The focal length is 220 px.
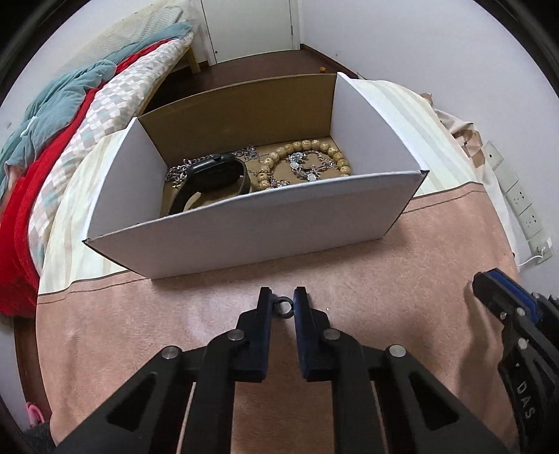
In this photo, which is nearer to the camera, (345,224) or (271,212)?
(271,212)

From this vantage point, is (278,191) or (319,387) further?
(319,387)

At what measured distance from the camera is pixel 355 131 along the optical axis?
13.8cm

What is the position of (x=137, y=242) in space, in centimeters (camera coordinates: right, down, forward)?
(-7.0, 0.3, 8.7)

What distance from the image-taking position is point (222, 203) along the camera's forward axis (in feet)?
0.252

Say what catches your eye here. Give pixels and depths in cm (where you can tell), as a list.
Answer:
- wooden bead bracelet (300,148)
- black band (213,174)
- open white cardboard box (244,217): 8.8 cm
- silver stud (285,308): 12.4 cm
- pink blanket (174,314): 12.7 cm

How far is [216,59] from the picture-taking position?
1486 mm

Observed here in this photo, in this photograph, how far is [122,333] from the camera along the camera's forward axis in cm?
12.0

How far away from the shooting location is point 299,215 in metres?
0.096

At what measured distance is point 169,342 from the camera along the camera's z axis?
0.119 meters

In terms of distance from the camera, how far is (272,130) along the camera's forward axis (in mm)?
176

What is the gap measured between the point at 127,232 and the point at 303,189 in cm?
7.9

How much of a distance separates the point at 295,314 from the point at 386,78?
1251mm

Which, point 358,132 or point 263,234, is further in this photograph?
point 358,132

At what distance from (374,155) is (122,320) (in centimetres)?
22.1

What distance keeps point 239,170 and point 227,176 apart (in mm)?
10

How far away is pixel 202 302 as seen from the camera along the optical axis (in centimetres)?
13.1

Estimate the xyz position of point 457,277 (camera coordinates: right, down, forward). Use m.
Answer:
(0.136, 0.031, 0.122)
